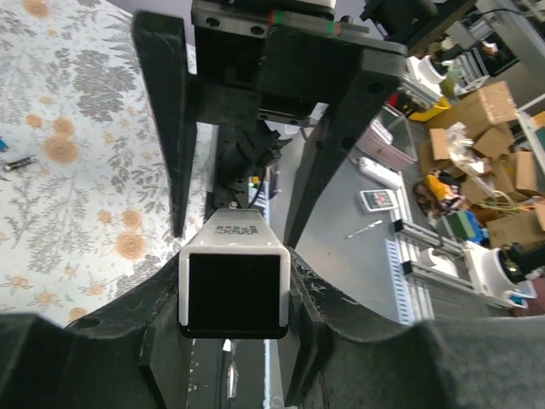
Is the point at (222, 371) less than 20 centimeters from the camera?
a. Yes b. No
b
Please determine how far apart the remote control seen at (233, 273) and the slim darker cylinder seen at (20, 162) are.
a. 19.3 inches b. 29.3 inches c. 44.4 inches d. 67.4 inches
a
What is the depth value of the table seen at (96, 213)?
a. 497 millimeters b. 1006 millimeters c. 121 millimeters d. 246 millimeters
a
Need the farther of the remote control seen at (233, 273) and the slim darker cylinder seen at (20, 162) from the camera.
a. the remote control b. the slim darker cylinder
b
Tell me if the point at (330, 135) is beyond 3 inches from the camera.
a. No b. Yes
b
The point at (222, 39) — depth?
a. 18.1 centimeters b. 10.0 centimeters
a
